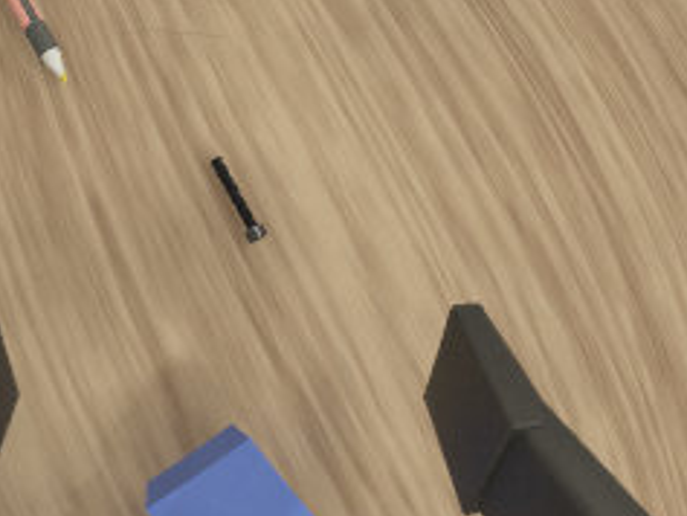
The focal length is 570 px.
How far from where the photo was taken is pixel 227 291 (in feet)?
0.537

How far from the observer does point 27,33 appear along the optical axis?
0.150 m

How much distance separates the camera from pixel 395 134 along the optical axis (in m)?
0.191

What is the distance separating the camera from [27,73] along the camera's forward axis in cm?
15.4

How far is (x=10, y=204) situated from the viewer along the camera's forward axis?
14.6 centimetres

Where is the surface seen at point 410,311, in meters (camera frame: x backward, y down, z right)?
(-0.181, 0.017, 0.021)

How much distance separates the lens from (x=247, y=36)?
18.1 cm

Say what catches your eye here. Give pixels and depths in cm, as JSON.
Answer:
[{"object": "bolt", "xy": [239, 204], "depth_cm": 16.5}, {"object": "block", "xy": [227, 511], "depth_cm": 12.5}]

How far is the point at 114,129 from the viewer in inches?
6.32

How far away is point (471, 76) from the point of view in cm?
20.7
